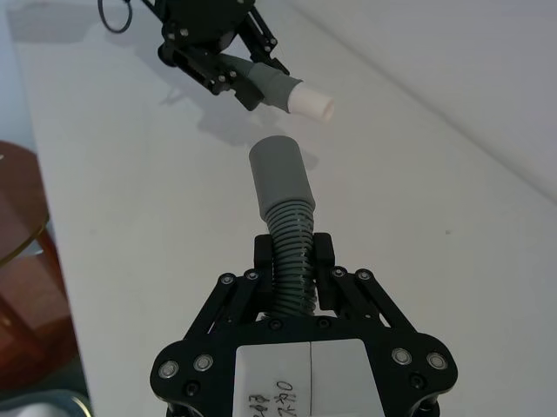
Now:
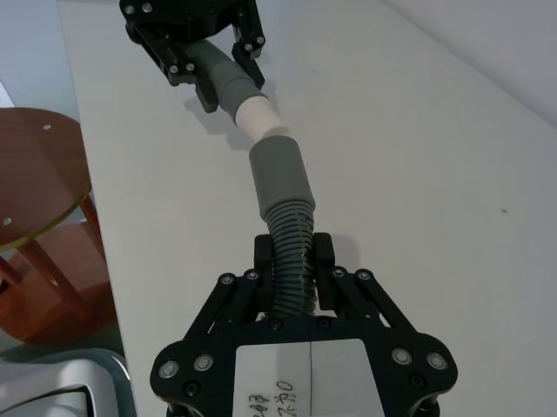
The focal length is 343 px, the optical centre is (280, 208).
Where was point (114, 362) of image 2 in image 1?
[74, 404]
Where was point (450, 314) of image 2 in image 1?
hidden
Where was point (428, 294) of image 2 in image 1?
hidden
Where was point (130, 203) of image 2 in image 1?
[93, 240]
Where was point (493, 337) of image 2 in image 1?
hidden
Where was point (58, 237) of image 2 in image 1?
[10, 272]
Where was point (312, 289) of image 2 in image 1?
on the gripper
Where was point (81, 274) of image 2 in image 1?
[36, 311]
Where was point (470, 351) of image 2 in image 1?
hidden
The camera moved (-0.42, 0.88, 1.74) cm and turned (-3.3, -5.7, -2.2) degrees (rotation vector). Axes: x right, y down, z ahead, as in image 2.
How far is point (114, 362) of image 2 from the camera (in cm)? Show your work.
Match in image 1: (74, 404)
Lens distortion: small
Without the rotation = (74, 404) rotated by (3.3, 5.7, 2.2) degrees = (117, 363)
Shift in x = 117 − 114 = 3 px, too small to triangulate
Depth ≈ 60.1 cm
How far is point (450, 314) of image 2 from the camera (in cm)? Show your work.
Match in image 1: hidden, so can't triangulate
Depth ≈ 24.0 cm
